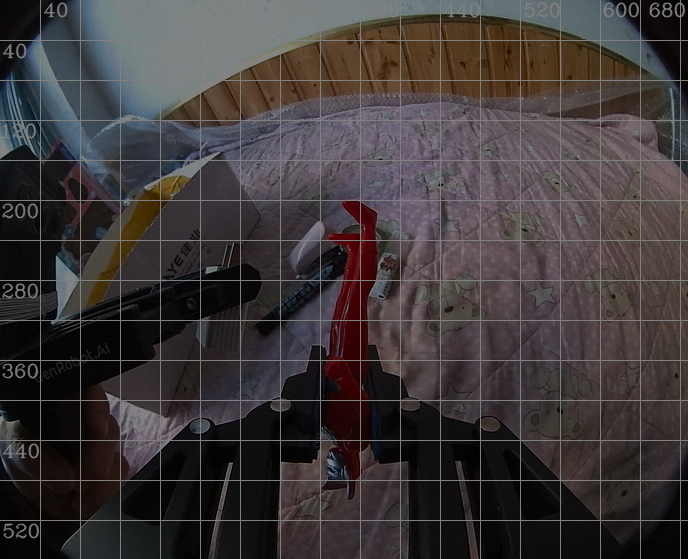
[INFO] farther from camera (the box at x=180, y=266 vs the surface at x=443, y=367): the box at x=180, y=266
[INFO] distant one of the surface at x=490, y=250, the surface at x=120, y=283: the surface at x=490, y=250
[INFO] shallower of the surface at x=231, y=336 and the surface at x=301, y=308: the surface at x=231, y=336
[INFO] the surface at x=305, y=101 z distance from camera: 53.7 cm
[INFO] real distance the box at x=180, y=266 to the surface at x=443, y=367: 27.3 cm
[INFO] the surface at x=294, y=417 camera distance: 7.6 cm
